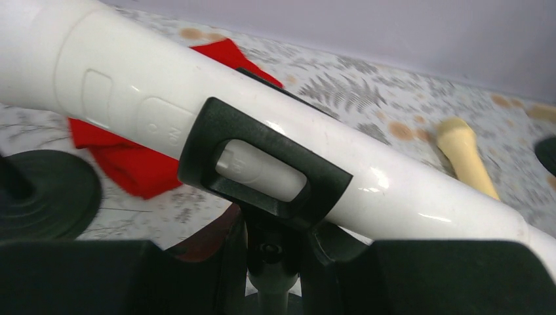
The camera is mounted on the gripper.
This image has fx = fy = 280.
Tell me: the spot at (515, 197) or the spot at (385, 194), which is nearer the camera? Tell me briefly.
the spot at (385, 194)
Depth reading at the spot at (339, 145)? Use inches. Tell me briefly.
Roughly 3.2 inches from the viewpoint.
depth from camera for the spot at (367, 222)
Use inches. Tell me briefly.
That's 3.4 inches.
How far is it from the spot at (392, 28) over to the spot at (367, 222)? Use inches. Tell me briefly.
21.4 inches or so.
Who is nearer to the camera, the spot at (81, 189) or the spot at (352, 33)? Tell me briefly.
It looks like the spot at (81, 189) is nearer.
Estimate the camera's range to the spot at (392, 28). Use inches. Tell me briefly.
20.6 inches.
